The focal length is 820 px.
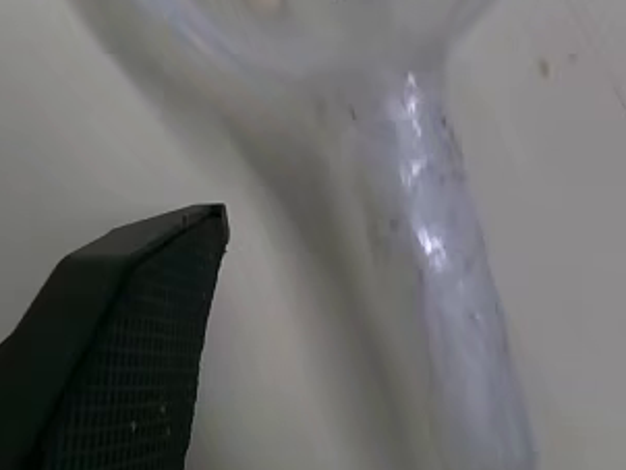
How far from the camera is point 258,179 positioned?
133 mm

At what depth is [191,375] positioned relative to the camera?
9.2 centimetres

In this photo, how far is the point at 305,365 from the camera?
13.4 cm

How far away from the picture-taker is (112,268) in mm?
77

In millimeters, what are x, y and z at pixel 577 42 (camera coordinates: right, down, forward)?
(77, -56, 225)

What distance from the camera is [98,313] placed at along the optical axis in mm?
72

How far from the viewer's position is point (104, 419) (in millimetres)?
71

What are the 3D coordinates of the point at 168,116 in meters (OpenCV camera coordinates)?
(-0.022, -0.018, 0.126)

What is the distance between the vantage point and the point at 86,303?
0.073 metres

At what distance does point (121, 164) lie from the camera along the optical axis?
0.395ft

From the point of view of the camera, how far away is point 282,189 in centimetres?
13.5
